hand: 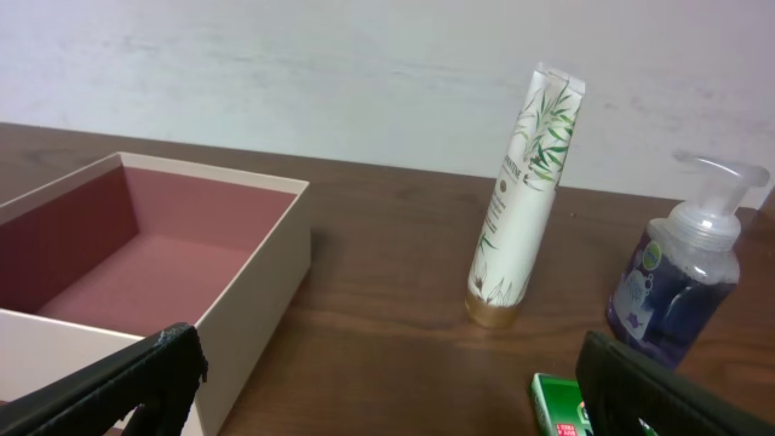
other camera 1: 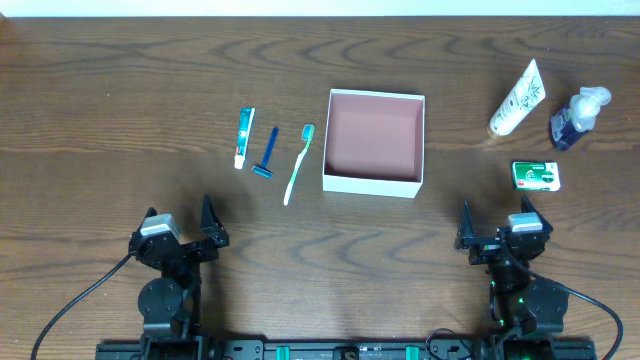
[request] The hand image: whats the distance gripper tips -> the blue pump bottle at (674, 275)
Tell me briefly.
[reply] 28.5 cm away.
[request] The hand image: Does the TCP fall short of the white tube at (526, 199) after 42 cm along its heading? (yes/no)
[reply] No
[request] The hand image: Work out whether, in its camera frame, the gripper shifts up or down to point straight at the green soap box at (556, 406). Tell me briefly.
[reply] Down.
